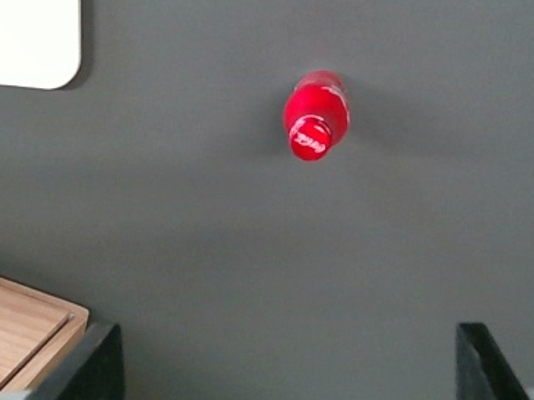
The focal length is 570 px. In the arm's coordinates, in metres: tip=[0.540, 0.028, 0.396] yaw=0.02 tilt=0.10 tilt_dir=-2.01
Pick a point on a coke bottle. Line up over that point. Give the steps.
Coke bottle: at (315, 119)
Where the gripper would land: (319, 147)
Offset right in the image ≈ -0.003 m
Offset up in the image ≈ 0.017 m
Image right, in the arm's axes = (cos(yaw), sin(yaw)) = (cos(0.02), sin(0.02)) = (1.000, 0.020)
Image up, in the arm's axes = (-sin(yaw), cos(yaw)) = (-0.020, 1.000)
Move = offset right × image right + offset up × image up = -0.003 × (1.000, 0.020) + 0.017 × (-0.020, 1.000) = (-0.003, 0.017) m
Target = tip + move = (0.540, 0.028) + (-0.003, 0.017) = (0.537, 0.045) m
Distance to move = √((-0.003)² + 0.017²) = 0.017 m
Already lined up (within 0.02 m)? 0.017 < 0.02, so yes
